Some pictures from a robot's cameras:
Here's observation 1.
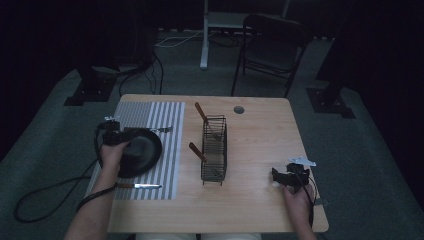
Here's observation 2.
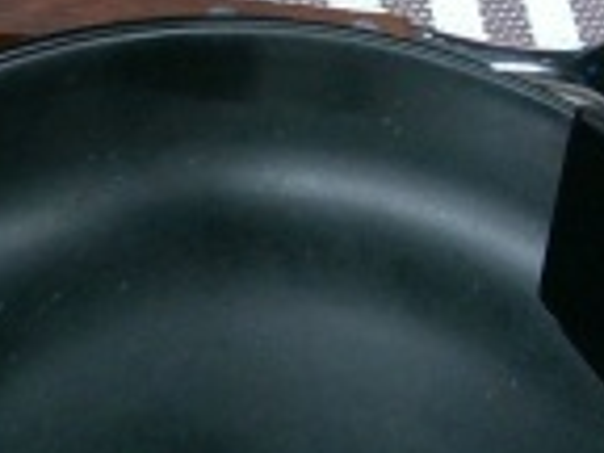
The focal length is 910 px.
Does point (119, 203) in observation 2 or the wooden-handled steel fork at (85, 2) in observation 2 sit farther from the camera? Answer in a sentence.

Checking point (119, 203) in observation 2 against the wooden-handled steel fork at (85, 2) in observation 2, the farther from the camera turns out to be the wooden-handled steel fork at (85, 2) in observation 2.

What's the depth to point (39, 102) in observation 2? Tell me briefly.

Point (39, 102) in observation 2 sits 111 millimeters from the camera.

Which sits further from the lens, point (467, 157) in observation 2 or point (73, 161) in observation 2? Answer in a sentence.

Of the pair point (73, 161) in observation 2 and point (467, 157) in observation 2, the one farther out is point (467, 157) in observation 2.

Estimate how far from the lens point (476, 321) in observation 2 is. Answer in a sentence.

The distance between the lens and point (476, 321) in observation 2 is 149 millimeters.

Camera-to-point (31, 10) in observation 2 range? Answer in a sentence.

The estimated depth of point (31, 10) in observation 2 from the camera is 145 millimeters.

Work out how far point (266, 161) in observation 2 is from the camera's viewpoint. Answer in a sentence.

Along the camera's viewing axis, point (266, 161) in observation 2 is 139 millimeters out.

